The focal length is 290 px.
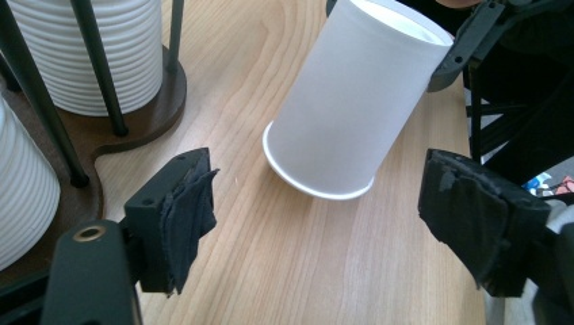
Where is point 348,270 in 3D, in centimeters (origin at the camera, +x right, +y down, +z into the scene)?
(4.1, 7.2, 19.8)

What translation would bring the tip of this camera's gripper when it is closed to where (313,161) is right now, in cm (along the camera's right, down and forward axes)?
(0.5, -0.8, 5.1)

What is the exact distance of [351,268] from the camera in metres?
0.199

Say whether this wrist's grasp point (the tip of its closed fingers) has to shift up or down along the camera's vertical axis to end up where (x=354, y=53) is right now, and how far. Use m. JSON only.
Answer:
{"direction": "up", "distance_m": 0.056}

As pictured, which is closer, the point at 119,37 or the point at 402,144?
the point at 119,37

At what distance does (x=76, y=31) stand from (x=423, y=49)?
153 mm

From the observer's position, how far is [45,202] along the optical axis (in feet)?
0.450

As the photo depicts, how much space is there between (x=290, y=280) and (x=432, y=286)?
11.0cm

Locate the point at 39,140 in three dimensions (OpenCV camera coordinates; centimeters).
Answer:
(-13.9, -1.3, 16.4)

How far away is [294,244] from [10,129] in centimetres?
15.2

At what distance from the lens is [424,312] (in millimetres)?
201

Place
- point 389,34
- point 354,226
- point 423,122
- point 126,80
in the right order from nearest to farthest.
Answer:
point 389,34 < point 126,80 < point 354,226 < point 423,122

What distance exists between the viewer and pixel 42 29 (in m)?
0.129

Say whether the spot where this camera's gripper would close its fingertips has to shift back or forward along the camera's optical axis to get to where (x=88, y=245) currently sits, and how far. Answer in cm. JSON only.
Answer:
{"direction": "back", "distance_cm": 5.4}

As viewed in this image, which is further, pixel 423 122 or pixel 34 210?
pixel 423 122

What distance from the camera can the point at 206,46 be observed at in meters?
0.259

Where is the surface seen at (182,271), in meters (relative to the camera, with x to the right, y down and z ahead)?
(-0.027, 0.028, 0.077)

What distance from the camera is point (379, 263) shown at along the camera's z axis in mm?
208

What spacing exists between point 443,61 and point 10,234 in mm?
203

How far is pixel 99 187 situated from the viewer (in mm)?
164

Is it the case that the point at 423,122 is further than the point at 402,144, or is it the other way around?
the point at 423,122

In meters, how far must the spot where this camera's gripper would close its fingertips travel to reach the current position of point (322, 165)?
0.052

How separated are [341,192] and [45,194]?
0.151 m

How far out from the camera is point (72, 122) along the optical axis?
0.571 ft

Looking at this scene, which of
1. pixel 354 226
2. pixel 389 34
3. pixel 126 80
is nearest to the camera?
pixel 389 34

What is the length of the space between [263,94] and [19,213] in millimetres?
179

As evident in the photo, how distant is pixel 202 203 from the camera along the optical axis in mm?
85
